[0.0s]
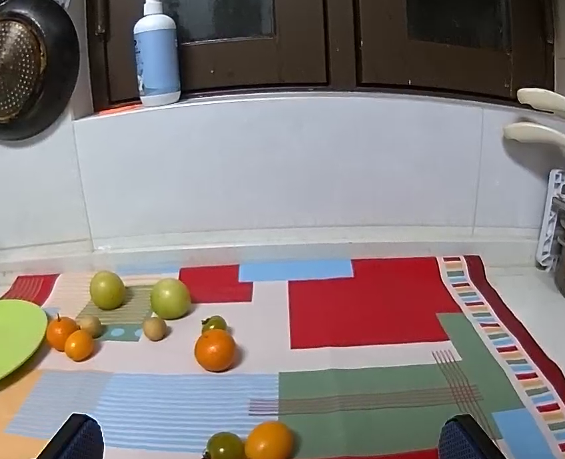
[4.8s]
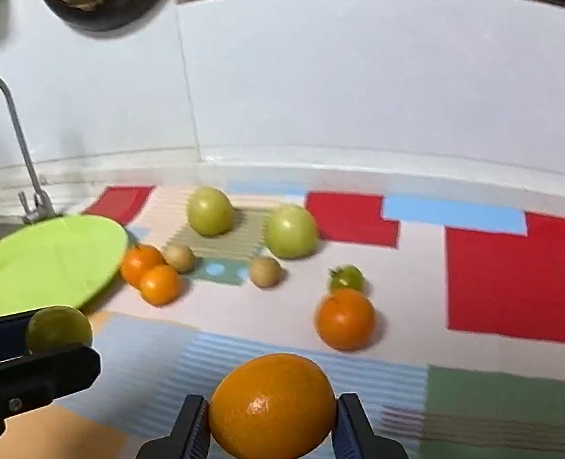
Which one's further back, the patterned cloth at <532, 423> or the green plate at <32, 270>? The green plate.
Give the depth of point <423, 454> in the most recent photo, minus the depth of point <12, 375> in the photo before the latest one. -16.6cm.
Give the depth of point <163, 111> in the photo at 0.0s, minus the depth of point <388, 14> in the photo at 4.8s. 16.3cm.
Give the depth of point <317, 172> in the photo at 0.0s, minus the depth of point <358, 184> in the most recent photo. 11.2cm.
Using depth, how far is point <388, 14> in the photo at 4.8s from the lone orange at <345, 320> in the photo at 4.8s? 30.7cm.
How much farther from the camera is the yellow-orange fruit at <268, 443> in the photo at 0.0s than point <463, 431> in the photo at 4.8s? 5.8cm.
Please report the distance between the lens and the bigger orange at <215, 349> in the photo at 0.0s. 36.5cm.
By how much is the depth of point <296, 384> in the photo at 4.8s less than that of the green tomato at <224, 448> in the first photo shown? 15.5cm.
